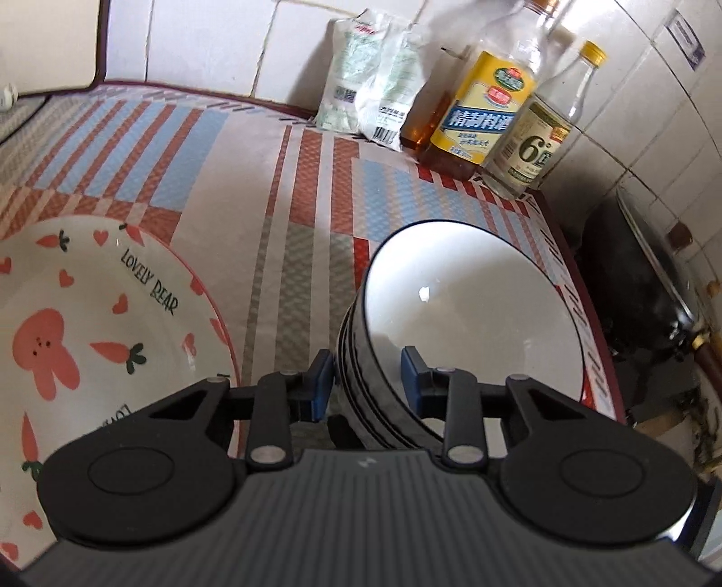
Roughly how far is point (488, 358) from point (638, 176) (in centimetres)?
57.2

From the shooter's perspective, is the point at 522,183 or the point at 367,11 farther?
the point at 522,183

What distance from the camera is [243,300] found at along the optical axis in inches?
8.15

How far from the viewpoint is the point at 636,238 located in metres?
0.32

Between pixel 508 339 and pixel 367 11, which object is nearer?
pixel 508 339

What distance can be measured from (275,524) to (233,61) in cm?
42.0

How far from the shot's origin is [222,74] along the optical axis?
0.32 m

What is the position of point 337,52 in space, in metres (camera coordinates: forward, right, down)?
(0.300, -0.029, -0.244)

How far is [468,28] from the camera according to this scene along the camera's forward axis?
29.0 centimetres

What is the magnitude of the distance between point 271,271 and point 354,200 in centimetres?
11.2

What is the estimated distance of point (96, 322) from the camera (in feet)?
0.45

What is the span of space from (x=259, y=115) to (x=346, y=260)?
0.21 meters

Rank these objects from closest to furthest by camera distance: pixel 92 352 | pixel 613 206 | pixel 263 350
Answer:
pixel 92 352, pixel 263 350, pixel 613 206

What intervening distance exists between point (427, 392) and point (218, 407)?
6.3cm

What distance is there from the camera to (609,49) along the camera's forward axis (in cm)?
27.7

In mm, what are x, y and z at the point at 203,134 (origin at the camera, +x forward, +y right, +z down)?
(280, -157, -143)

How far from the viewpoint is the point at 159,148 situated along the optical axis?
25.1 centimetres

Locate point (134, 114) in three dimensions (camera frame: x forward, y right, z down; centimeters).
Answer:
(26.2, -24.2, -17.5)

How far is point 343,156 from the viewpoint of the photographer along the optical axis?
33.5 centimetres

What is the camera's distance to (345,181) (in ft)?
1.02

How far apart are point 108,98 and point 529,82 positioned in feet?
1.56

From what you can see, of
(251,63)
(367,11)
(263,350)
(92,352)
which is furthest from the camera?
(251,63)
